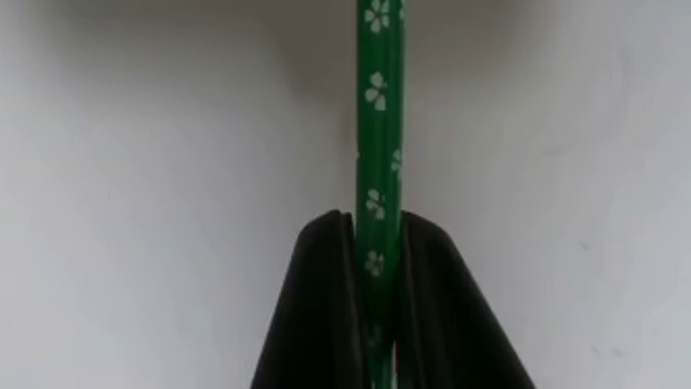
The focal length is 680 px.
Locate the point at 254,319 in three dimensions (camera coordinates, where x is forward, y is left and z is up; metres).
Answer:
(0.178, 0.024, -0.033)

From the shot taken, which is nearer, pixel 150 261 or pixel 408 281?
pixel 408 281

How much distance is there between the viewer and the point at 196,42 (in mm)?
146

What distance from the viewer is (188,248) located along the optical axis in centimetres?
16.8

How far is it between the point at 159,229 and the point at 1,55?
0.169 feet

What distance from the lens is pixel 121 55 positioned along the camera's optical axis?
14.6cm

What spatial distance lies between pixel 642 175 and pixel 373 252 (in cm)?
9.0

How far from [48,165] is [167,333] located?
0.05 m

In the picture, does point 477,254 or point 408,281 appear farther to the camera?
point 477,254

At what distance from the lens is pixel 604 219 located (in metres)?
0.18

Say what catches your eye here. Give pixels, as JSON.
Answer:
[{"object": "green flowered chopstick", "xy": [379, 75]}]

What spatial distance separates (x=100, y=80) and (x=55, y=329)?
0.07 metres

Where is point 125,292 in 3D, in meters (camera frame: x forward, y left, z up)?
(0.173, 0.057, -0.025)

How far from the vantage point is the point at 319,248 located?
0.379 feet

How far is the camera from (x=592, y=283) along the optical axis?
185mm

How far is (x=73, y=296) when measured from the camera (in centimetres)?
17.2

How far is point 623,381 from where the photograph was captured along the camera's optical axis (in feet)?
0.65
